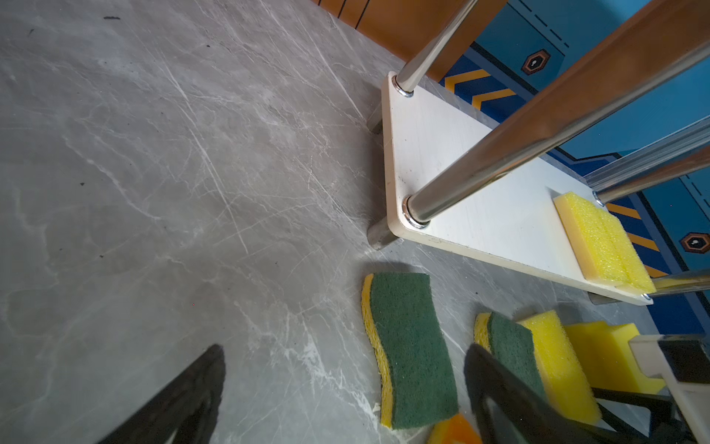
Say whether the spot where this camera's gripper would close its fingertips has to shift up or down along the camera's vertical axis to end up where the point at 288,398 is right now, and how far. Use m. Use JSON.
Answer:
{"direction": "down", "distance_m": 0.070}

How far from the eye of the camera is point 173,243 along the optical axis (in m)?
0.18

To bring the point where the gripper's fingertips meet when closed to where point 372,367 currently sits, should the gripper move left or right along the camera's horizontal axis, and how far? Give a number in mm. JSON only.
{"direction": "right", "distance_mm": 23}

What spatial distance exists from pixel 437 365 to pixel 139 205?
265 millimetres

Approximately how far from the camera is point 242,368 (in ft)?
0.57

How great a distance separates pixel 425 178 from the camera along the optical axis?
245mm

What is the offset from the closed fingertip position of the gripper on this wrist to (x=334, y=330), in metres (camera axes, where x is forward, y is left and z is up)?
(0.118, 0.009, -0.039)

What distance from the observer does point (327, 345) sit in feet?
0.67

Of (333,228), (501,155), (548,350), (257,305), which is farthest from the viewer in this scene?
(548,350)

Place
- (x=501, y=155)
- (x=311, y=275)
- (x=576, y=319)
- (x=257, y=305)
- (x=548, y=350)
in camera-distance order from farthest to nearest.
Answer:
(x=576, y=319), (x=548, y=350), (x=311, y=275), (x=257, y=305), (x=501, y=155)

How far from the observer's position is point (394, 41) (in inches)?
18.75

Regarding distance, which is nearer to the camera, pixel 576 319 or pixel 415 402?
pixel 415 402

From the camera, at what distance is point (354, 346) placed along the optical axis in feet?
0.70

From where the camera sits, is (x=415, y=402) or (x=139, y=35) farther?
(x=139, y=35)

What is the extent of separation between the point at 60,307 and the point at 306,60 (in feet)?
1.09

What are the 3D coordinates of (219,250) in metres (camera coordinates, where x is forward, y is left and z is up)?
(0.195, 0.099, -0.024)

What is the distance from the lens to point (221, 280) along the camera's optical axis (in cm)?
18.8

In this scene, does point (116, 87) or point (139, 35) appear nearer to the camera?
point (116, 87)

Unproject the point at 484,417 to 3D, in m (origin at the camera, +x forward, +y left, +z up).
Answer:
(0.083, -0.046, -0.062)

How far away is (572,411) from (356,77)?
1.562 feet

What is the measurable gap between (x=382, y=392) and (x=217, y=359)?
16.5 cm

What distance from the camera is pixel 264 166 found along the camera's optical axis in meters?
0.24

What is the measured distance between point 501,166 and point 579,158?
0.79 meters

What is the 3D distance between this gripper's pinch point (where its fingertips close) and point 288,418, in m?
0.12

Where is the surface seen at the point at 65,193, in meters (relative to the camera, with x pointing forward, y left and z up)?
(0.166, 0.187, 0.015)

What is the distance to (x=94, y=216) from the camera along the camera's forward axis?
6.62 inches

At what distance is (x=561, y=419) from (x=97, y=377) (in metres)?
0.21
